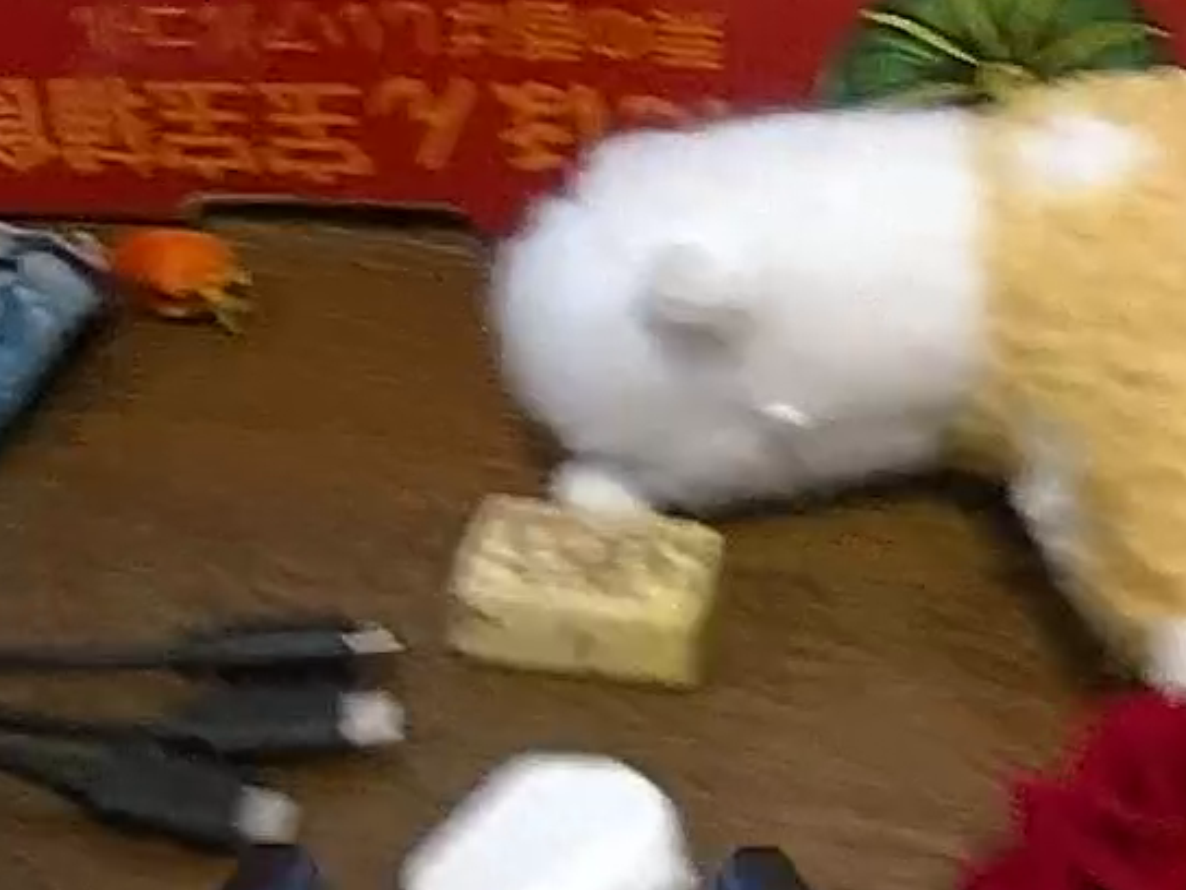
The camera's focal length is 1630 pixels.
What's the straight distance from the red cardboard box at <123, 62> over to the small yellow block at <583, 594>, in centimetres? 15 centimetres
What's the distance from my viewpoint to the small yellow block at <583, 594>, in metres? 0.21 metres
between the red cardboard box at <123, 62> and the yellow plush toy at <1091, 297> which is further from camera the red cardboard box
